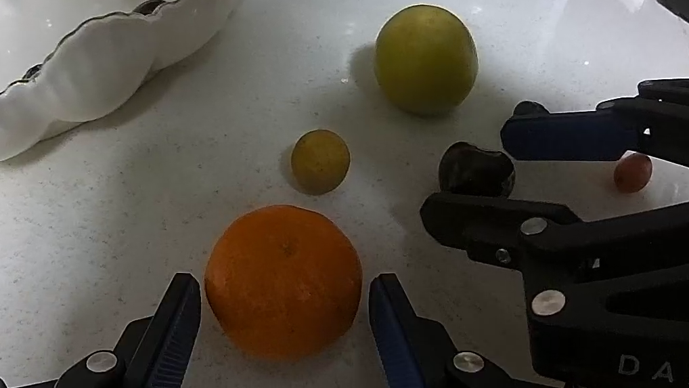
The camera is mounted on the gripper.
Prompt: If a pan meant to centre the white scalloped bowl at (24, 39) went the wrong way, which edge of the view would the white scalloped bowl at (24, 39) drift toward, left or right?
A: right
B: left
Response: B: left

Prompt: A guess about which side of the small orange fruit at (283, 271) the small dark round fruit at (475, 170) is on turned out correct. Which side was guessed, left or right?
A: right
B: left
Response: A: right

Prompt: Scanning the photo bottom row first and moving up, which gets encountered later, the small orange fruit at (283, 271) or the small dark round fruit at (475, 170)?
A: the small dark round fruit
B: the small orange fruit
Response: A: the small dark round fruit

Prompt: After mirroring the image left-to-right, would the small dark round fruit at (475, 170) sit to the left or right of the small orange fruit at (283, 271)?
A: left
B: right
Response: A: left

